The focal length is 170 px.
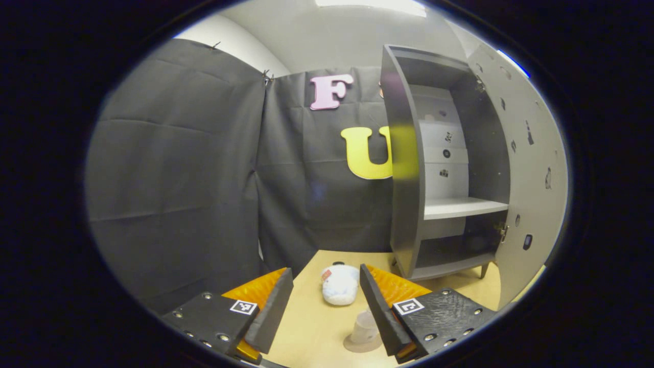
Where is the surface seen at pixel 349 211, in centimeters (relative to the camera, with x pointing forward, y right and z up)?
(82.3, 12.1, -14.1)

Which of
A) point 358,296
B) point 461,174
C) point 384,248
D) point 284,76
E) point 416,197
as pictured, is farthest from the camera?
point 284,76

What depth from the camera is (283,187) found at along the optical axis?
892mm

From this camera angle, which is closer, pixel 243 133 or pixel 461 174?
pixel 461 174

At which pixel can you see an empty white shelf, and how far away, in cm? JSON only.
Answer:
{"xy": [463, 207], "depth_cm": 36.5}

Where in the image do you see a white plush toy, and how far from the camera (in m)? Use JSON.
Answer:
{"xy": [341, 290], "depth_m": 0.389}

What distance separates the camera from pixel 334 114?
0.902 metres

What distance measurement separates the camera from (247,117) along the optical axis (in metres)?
0.886

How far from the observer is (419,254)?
0.481 m

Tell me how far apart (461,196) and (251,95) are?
4.759 ft

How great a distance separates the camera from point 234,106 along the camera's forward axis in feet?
2.553

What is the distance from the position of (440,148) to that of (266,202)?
958 millimetres

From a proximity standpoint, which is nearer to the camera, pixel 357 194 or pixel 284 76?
pixel 357 194

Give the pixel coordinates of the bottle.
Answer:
(365,323)

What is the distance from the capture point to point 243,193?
0.811 metres

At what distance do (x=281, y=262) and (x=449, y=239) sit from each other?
961 millimetres

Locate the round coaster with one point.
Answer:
(359, 347)

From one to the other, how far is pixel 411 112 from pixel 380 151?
487 millimetres

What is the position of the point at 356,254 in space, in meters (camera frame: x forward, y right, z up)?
(0.783, 0.162, -0.405)

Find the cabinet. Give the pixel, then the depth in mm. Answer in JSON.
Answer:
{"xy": [409, 169], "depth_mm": 414}

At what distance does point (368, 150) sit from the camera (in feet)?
2.692

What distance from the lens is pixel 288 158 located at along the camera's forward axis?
0.899 m

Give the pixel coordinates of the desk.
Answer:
(311, 332)
